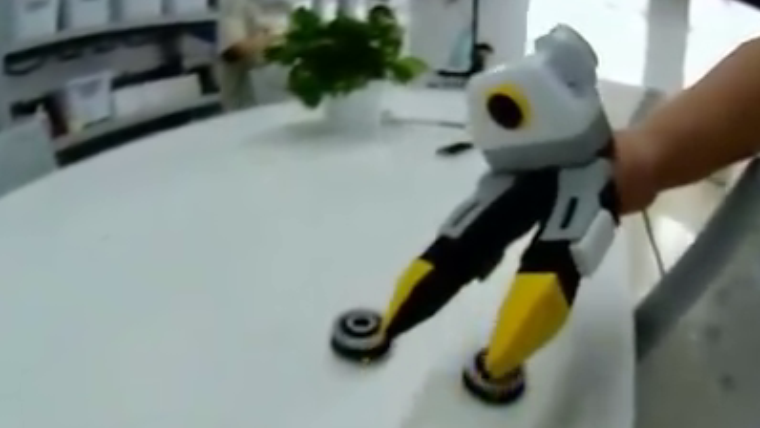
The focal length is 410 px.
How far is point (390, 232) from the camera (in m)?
0.453
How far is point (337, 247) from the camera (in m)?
0.419
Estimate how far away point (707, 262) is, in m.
0.272
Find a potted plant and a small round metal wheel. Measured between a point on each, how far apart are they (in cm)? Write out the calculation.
Potted plant: pixel (342, 60), depth ≈ 79.6 cm
Small round metal wheel: pixel (359, 341), depth ≈ 26.8 cm
Gap across the image ≈ 50.1 cm
Depth gap = 79.6 − 26.8 = 52.8 cm
Straight-line distance = √(gap across the image² + depth gap²) = √(50.1² + 52.8²) = 72.8 cm
